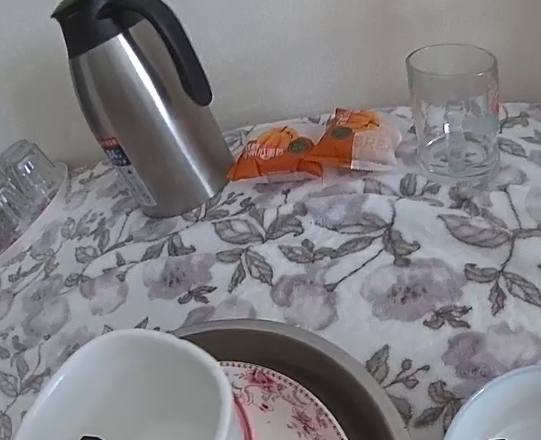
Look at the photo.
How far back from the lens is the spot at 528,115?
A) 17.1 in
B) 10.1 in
A)
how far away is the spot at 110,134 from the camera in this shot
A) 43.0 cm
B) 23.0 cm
A)
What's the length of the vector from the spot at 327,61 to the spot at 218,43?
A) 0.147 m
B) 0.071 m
A)
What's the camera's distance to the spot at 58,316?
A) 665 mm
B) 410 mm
B)
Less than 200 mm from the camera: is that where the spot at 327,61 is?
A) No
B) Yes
A)
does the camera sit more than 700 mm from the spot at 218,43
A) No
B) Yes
A)
